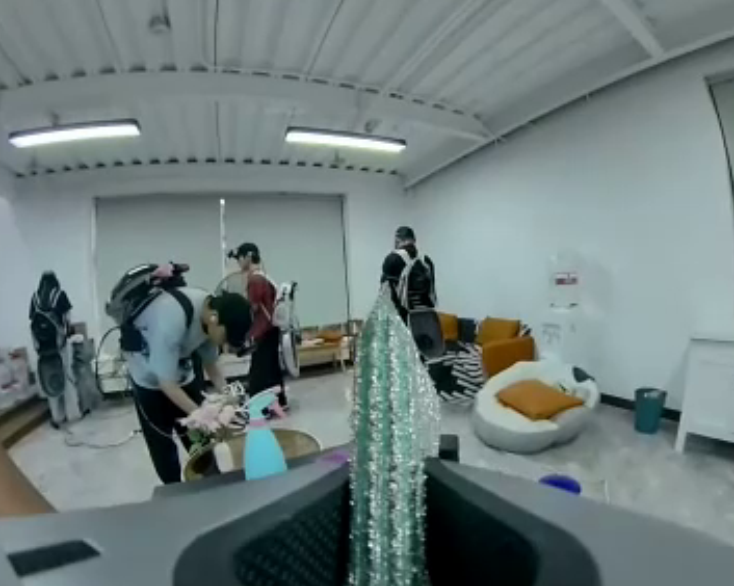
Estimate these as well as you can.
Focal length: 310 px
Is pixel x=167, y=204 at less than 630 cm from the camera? Yes.
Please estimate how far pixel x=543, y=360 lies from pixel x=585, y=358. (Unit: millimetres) 401 mm.
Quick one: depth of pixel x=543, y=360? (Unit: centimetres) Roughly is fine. 234 cm.
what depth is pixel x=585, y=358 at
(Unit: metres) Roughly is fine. 2.29 m.
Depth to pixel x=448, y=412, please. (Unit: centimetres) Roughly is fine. 258 cm.
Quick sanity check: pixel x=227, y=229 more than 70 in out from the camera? Yes.
